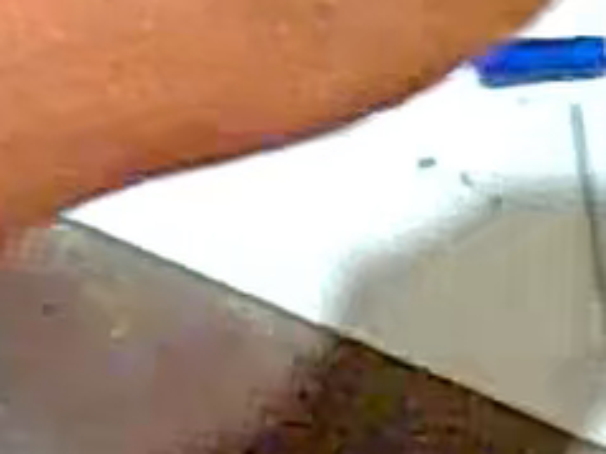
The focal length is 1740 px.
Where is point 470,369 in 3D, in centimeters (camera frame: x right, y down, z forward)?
(5.9, 5.0, 61.5)

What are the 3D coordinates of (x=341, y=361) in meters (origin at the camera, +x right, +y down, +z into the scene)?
(0.013, 0.047, 0.616)

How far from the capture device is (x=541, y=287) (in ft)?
2.02

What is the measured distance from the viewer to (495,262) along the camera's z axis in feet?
2.02

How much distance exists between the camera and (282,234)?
61.2cm

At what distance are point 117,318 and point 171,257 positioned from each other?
28 millimetres

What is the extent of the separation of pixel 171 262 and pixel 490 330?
0.375 feet

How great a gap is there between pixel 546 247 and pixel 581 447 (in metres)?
0.07

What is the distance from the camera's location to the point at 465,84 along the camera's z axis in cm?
60.8

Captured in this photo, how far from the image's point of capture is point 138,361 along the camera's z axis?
24.06 inches

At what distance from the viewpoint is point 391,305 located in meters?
0.61

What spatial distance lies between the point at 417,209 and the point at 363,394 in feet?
0.22

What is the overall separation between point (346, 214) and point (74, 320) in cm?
10.0

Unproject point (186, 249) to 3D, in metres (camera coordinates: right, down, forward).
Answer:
(-0.040, 0.008, 0.608)

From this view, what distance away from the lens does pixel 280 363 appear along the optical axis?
0.61 metres

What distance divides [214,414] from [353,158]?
0.10 m

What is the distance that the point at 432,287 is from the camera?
0.61 metres

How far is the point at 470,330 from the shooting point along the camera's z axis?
0.61 meters
